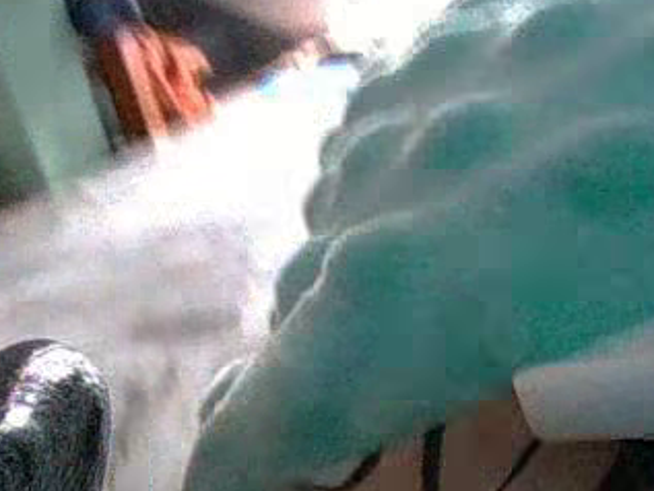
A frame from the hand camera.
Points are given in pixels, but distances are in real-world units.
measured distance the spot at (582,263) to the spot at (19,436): 5.6 cm.
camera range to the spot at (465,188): 9.4 cm.
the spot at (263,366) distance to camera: 9.8 cm.
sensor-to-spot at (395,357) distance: 8.6 cm.
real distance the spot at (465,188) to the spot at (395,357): 2.1 cm.
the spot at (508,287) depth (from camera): 8.2 cm.
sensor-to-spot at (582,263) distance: 8.0 cm.
